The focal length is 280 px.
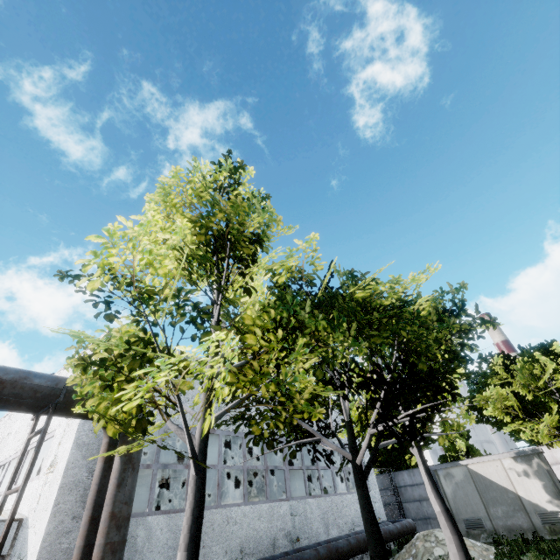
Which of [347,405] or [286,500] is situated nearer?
[347,405]

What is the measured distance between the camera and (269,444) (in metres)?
7.42

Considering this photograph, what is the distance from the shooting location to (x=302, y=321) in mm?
4500

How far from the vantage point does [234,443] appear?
22.8 meters

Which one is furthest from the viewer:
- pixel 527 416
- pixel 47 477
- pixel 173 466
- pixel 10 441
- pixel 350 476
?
pixel 350 476

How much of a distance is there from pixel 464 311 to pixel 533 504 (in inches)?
547

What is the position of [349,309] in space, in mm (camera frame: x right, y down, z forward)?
(1522, 641, 6125)

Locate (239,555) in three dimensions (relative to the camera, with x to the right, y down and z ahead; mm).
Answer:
(-1395, 9437, 9602)

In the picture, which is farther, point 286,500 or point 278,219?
point 286,500

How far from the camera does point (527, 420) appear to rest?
46.9ft

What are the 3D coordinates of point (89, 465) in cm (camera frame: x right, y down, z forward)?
(-525, 510, 772)

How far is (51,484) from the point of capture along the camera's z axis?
742cm

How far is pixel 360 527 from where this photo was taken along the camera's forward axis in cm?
1505

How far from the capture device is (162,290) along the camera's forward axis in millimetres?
4230

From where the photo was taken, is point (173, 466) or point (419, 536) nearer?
point (173, 466)

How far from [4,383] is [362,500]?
7.98 m

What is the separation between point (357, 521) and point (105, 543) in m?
14.4

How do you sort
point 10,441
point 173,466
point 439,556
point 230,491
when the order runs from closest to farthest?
point 173,466, point 439,556, point 10,441, point 230,491

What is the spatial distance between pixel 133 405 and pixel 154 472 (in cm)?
769

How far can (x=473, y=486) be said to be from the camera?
1524cm

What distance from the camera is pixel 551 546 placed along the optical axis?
11.1 m

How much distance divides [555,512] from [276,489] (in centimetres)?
1734

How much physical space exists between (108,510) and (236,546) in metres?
6.03
